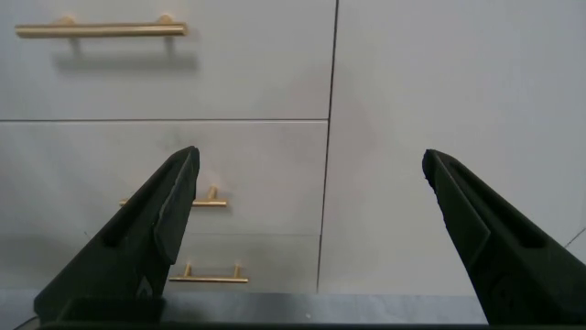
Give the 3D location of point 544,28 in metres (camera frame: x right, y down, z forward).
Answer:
(0.254, -0.135, 0.298)

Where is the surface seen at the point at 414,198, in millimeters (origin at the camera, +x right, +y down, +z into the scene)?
(189, 53, 458)

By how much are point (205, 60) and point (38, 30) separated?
14.5cm

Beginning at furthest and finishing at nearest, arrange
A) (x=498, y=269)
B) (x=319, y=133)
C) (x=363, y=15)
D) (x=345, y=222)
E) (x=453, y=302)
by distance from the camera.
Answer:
1. (x=453, y=302)
2. (x=345, y=222)
3. (x=319, y=133)
4. (x=363, y=15)
5. (x=498, y=269)

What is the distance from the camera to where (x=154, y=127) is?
0.374 metres

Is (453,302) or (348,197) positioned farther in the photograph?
(453,302)

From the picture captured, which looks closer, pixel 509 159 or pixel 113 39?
pixel 113 39

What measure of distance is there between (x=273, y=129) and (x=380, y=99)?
133 mm

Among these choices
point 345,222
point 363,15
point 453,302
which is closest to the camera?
point 363,15

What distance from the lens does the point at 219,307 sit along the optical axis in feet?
2.382

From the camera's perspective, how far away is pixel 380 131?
377mm

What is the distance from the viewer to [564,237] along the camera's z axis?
1.749ft

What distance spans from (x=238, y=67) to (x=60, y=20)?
17.0cm

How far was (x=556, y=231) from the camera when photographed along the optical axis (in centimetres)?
51.9

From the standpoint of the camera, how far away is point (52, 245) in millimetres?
585

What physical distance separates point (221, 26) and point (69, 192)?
36.4cm

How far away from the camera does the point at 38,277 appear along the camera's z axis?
2.245 feet

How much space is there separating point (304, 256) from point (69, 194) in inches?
15.92

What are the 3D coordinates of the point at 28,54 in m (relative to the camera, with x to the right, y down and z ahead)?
(-0.269, -0.112, 0.307)

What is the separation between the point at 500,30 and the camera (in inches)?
11.74

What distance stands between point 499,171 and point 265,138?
1.094 feet

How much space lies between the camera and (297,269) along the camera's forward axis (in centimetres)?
60.4

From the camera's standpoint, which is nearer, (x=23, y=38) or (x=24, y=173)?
(x=23, y=38)
